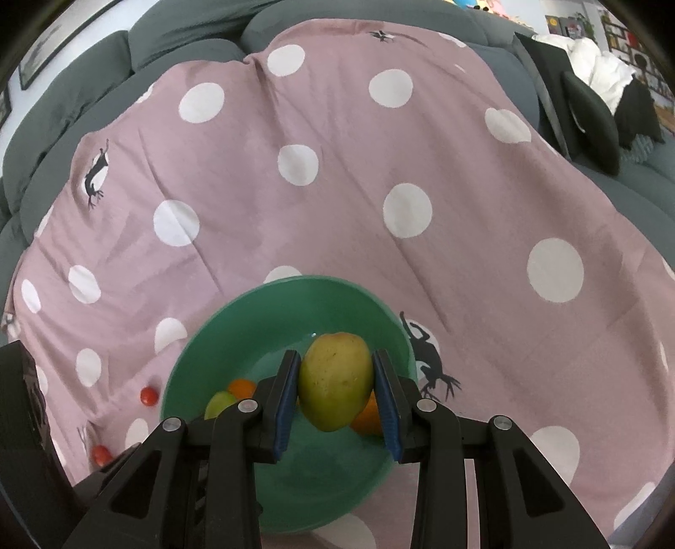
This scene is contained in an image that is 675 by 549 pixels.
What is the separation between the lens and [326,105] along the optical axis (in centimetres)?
30.7

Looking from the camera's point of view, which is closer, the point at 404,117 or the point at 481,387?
the point at 481,387

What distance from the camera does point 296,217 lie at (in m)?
0.36

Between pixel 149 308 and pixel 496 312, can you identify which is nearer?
pixel 496 312

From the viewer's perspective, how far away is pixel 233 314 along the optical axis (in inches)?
9.23

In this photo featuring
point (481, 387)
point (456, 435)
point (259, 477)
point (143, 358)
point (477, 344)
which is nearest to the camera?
point (456, 435)

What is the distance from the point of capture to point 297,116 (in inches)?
12.87

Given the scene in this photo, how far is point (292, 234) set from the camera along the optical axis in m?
0.36

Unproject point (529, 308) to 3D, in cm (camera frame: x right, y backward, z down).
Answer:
(19.6, -21.1, 2.0)

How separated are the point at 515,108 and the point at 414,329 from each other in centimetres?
33.7

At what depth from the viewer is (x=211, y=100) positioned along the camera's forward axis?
0.25m

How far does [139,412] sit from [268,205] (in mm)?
369

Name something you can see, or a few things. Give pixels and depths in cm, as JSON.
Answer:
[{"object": "yellower mango", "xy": [336, 380], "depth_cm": 10.0}]

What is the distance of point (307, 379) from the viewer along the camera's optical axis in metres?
0.10

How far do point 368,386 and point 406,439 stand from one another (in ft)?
0.13

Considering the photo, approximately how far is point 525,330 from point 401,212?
0.651 ft

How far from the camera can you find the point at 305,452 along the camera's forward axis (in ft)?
0.63

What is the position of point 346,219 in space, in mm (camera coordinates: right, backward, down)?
(14, -345, -94)
